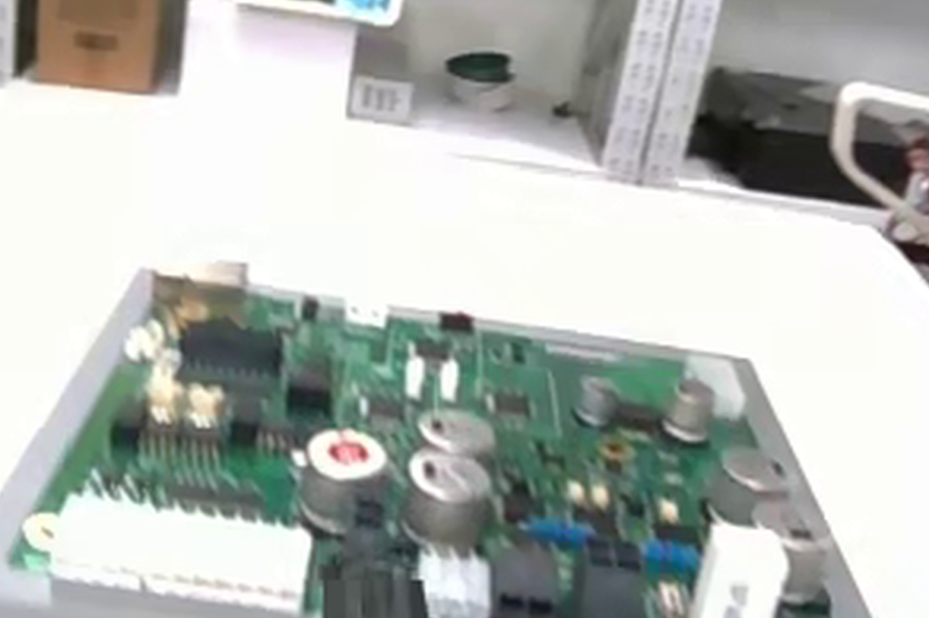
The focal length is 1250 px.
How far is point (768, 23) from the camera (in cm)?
273.4
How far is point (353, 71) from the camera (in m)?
2.616
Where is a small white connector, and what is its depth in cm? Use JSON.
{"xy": [740, 587], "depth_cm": 26.4}
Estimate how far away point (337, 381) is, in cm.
35.3
